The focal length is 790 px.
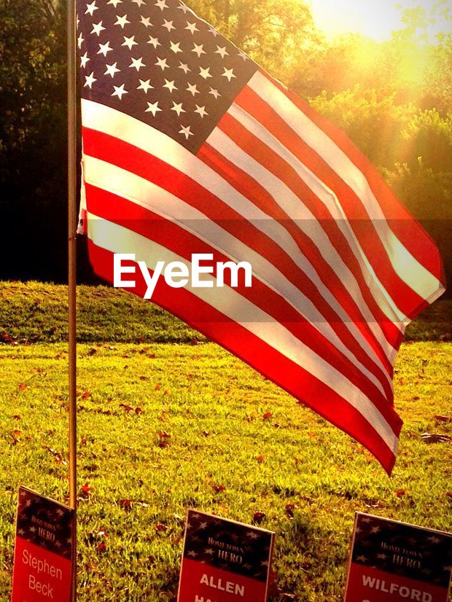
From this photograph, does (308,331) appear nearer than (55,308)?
Yes

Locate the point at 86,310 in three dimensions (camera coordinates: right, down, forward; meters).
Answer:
(-2.13, 0.14, 12.00)

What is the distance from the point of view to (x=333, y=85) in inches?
1354

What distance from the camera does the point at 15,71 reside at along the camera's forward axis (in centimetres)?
1630

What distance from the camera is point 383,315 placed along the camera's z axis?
3.59m

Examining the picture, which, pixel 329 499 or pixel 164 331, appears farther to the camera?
pixel 164 331

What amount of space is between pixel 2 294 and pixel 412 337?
634 centimetres

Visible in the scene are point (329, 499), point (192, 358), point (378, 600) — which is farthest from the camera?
point (192, 358)

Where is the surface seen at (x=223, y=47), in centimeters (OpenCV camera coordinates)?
(-1, -107, 331)

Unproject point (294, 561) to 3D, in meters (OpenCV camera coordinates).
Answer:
(0.41, 1.55, 4.80)

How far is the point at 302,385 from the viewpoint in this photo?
3111mm

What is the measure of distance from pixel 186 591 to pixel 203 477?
310cm

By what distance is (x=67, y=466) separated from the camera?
6142 millimetres

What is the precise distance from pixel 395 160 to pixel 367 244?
1340 centimetres

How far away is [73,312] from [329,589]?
2.31 m

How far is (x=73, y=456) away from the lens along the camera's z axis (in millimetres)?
3469

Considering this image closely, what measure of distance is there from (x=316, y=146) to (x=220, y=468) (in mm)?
3423

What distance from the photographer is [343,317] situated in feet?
11.0

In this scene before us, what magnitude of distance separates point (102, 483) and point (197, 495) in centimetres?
71

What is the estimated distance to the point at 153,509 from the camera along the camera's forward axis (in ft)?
17.7

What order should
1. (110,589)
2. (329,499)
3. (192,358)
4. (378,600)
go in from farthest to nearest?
1. (192,358)
2. (329,499)
3. (110,589)
4. (378,600)

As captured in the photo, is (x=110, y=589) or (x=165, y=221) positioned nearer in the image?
(x=165, y=221)

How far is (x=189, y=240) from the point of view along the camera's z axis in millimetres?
3064
